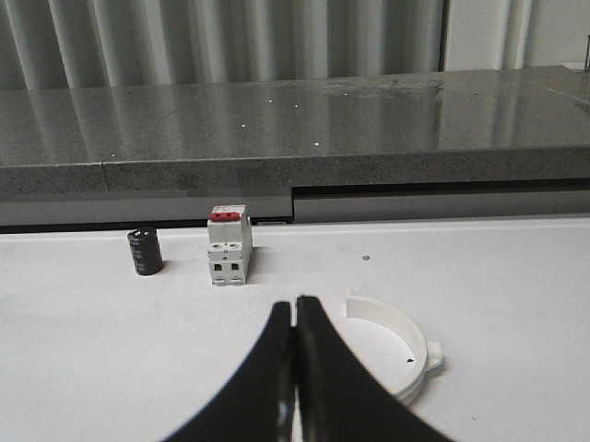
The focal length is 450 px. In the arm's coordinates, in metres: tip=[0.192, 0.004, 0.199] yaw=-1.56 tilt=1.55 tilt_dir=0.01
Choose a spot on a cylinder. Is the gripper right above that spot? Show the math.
Cylinder: pixel (144, 244)
Going straight down, the gripper lands: below the picture
Error right in the picture: about -0.168 m
Error up in the picture: about 0.341 m
Picture right, in the arm's axes = (cos(yaw), sin(yaw)) = (cos(-1.56), sin(-1.56)) = (0.011, -1.000)
Picture up, in the arm's axes = (-sin(yaw), cos(yaw)) = (1.000, 0.011)
Move = error right * picture right + error up * picture up = -0.168 * (0.011, -1.000) + 0.341 * (1.000, 0.011) = (0.339, 0.172) m
Goal = tip + move = (0.192, 0.004) + (0.339, 0.172) = (0.531, 0.176) m
Length of the move = sqrt(0.339^2 + 0.172^2) = 0.380 m
Lined up (within 0.02 m)? 0.380 >= 0.02, so no
